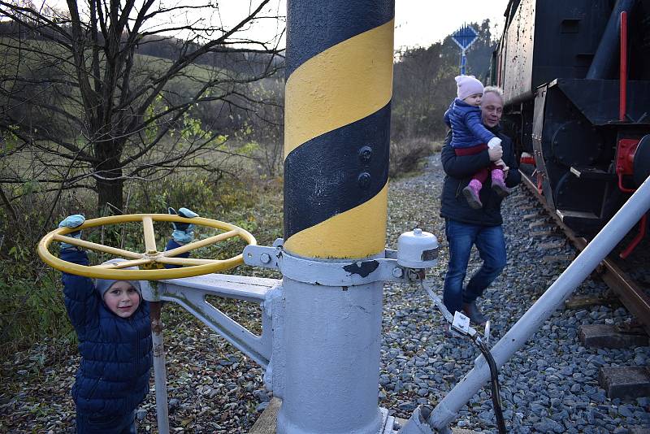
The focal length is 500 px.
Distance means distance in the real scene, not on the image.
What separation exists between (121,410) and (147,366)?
212 millimetres

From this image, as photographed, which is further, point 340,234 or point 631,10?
point 631,10

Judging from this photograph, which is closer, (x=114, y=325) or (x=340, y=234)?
(x=340, y=234)

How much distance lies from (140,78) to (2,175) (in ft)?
6.91

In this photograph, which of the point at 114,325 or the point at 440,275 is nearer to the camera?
the point at 114,325

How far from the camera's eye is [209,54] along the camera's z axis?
19.8ft

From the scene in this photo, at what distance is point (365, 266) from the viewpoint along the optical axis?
1.33m

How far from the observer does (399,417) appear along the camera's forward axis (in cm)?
278

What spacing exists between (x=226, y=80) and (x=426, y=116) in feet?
68.2

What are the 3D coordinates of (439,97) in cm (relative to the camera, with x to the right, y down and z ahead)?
(644, -671, 2822)

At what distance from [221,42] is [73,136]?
1950 mm

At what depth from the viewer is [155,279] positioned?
1715mm

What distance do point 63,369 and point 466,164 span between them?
3.12 metres

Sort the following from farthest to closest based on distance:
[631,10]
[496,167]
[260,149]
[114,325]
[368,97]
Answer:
[260,149] → [631,10] → [496,167] → [114,325] → [368,97]

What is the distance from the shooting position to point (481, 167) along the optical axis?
11.2ft

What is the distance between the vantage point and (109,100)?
5316 mm

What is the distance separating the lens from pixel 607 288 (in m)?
4.32

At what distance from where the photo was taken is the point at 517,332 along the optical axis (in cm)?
133

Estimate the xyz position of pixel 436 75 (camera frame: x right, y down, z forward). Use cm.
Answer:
(631, -801, 2845)

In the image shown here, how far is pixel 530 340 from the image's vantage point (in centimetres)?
365

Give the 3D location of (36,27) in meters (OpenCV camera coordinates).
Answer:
(-2.75, -1.81, 4.81)

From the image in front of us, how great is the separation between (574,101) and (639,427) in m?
2.66

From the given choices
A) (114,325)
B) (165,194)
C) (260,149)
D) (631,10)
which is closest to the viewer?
(114,325)
